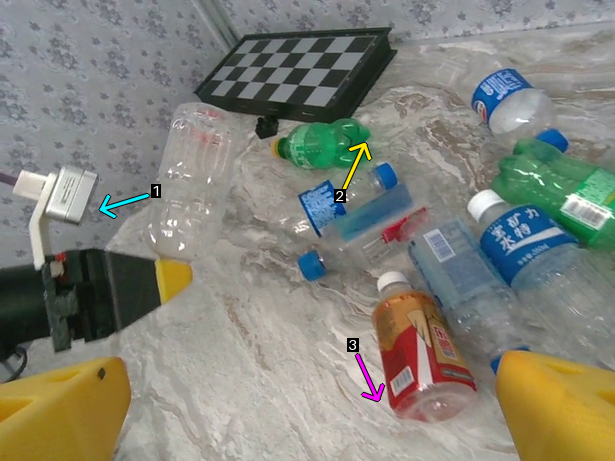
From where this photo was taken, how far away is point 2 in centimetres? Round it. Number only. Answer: 52
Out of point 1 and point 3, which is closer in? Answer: point 3
